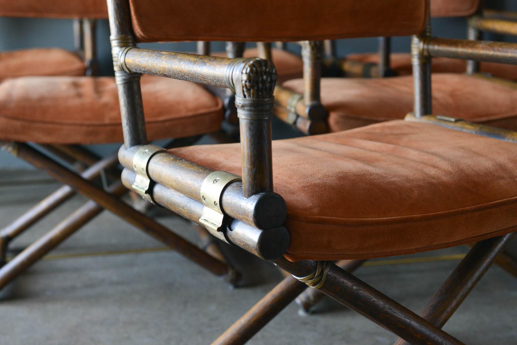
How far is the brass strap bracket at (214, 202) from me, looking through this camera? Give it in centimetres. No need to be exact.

about 128 cm

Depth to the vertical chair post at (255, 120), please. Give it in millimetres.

about 1202 mm

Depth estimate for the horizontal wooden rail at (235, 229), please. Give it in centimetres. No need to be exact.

about 127 cm

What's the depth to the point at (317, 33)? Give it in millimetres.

about 1727 mm

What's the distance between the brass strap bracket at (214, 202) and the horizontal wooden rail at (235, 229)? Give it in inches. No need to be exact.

about 2 in

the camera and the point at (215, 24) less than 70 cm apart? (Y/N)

N

